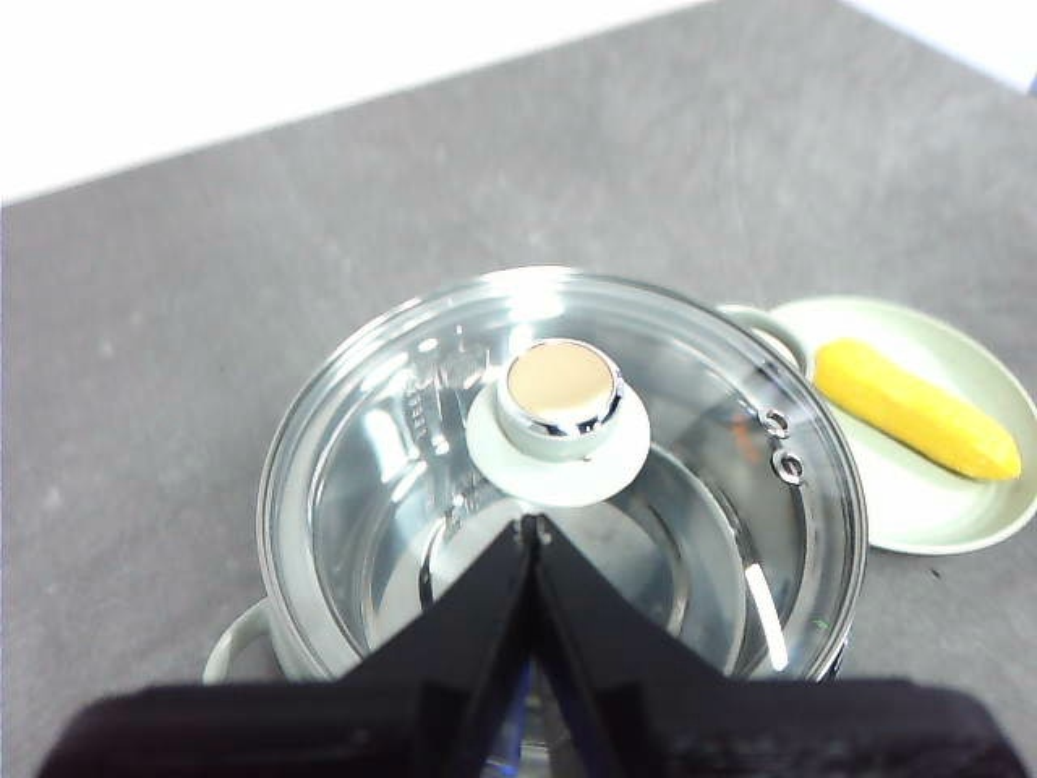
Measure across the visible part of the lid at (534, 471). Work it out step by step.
Real size: about 24.6 cm
Edge pixels: (266, 471), (853, 473)
Size in the image = sqrt((853 - 266)^2 + (473 - 471)^2) = 587 px
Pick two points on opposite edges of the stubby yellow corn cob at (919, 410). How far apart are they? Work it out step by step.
Real size: about 3.9 cm
Edge pixels: (902, 441), (934, 386)
Size in the image = sqrt((934 - 902)^2 + (441 - 386)^2) = 64 px
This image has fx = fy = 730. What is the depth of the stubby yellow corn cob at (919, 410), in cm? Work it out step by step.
Depth = focal length * real size / size in the image = 730 * 3.9 / 64 = 44.5 cm
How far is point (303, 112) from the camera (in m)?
0.755
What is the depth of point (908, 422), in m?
0.463
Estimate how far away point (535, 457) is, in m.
0.273
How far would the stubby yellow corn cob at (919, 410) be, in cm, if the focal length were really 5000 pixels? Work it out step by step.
Depth = focal length * real size / size in the image = 5000 * 3.9 / 64 = 304.7 cm
